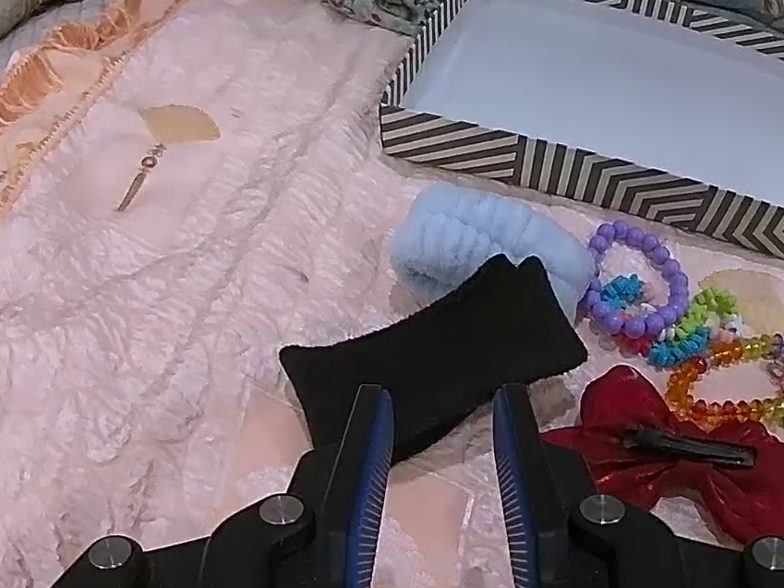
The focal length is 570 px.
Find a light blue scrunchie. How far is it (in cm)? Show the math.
Position in the image: (452, 230)
Edge pixels: (393, 233), (591, 276)
Span in pixels = √((591 − 393)² + (276 − 233)²) = 203 px
Real span ≈ 8.5 cm
Distance from the camera = focal length × real span ÷ span in pixels = 570 × 8.5 ÷ 203 = 23.9 cm
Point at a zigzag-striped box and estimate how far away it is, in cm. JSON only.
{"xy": [513, 79], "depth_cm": 37.7}
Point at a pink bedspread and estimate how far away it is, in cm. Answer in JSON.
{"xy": [46, 371], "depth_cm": 20.6}
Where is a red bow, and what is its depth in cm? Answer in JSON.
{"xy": [749, 505], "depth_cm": 17.6}
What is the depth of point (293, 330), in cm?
23.2
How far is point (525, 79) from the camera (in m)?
0.377
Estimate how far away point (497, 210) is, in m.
0.237
